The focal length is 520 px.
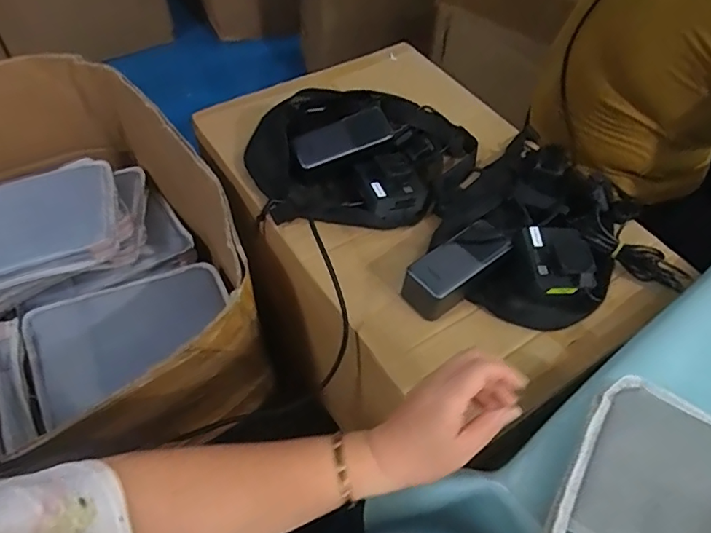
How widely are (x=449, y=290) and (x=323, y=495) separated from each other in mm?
250

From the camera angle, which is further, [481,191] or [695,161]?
[695,161]

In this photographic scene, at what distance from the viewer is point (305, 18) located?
163.3 cm

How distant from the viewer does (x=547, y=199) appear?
0.66 metres

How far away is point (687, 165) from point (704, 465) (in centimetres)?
54.6

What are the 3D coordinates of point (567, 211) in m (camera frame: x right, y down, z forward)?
(0.265, -0.069, 0.650)

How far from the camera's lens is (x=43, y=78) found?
0.85 m

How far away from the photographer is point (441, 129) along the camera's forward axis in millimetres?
734

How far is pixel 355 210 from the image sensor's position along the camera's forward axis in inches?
25.41

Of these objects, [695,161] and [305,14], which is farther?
[305,14]

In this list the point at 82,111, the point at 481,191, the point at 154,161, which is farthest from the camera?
the point at 154,161

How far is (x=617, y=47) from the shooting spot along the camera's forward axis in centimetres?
75.4

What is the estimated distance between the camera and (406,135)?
2.295 ft

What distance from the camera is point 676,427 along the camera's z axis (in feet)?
1.44

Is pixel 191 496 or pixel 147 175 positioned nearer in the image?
pixel 191 496

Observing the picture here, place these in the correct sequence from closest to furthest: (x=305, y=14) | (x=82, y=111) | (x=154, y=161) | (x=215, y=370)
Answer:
(x=215, y=370), (x=82, y=111), (x=154, y=161), (x=305, y=14)

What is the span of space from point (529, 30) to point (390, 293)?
1.11 metres

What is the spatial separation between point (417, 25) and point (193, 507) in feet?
5.57

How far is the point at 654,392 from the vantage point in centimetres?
45.5

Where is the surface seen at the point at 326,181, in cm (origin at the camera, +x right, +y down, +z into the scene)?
(-3.8, -11.2, 68.7)

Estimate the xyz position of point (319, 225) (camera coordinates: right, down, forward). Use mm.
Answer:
(-44, -51, 642)

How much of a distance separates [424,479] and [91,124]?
88.2 cm

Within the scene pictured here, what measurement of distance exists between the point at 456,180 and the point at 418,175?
67 millimetres
